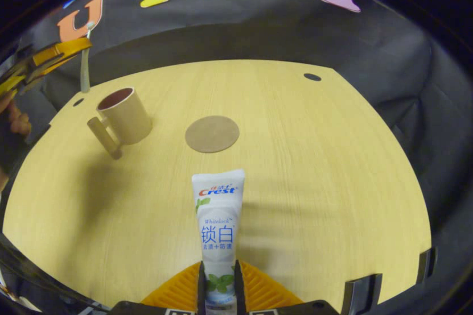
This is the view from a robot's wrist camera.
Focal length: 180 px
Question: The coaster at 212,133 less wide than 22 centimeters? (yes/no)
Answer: Yes

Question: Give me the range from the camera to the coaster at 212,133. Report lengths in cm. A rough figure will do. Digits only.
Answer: 29

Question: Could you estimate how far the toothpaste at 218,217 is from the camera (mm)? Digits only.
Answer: 126

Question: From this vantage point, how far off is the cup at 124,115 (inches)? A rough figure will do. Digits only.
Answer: 10

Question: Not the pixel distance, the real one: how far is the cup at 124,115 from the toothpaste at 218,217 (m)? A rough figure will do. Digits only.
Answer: 0.25

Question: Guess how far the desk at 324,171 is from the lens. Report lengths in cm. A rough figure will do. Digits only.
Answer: 24

